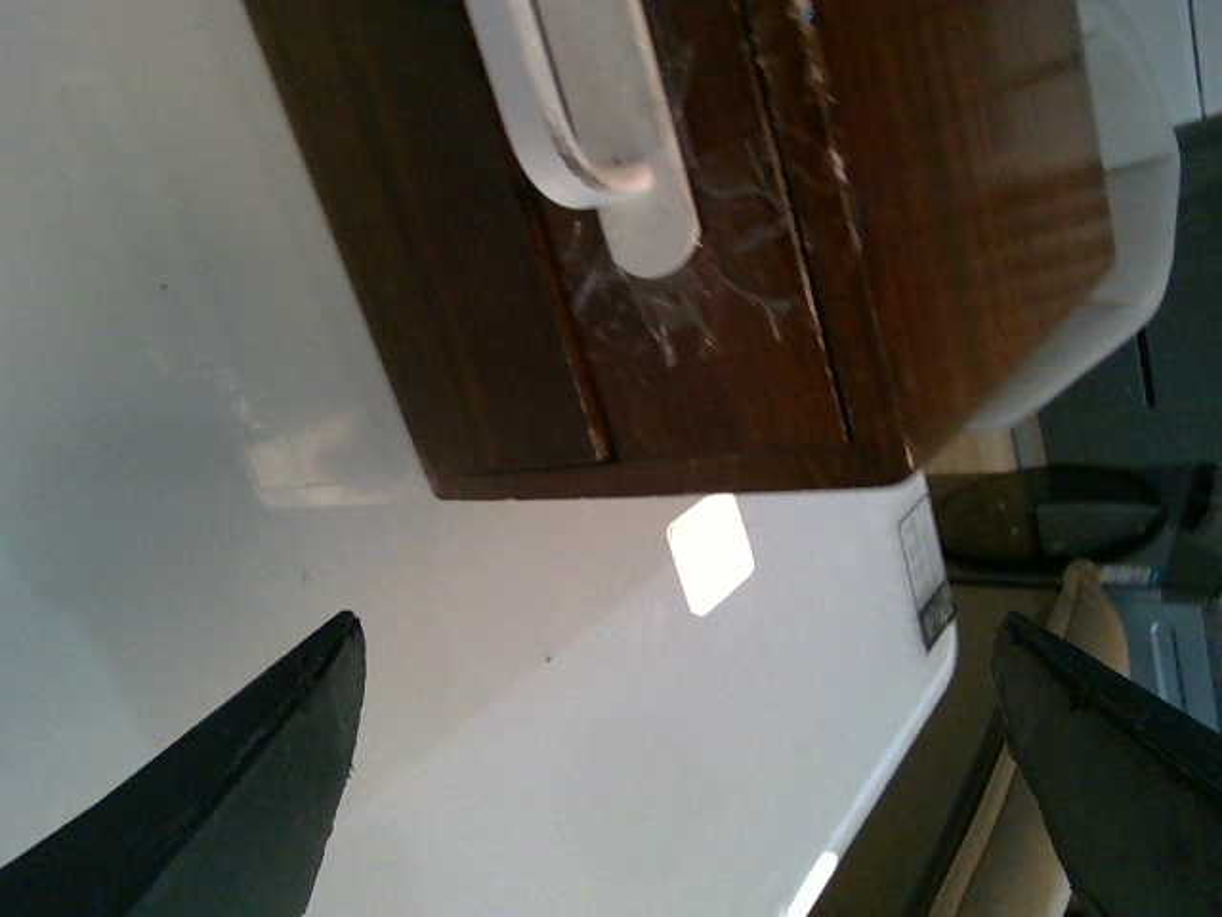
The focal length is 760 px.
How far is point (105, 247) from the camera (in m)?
0.25
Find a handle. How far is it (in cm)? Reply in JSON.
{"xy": [569, 65], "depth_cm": 18.5}
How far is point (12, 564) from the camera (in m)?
0.23
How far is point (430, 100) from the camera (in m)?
0.23
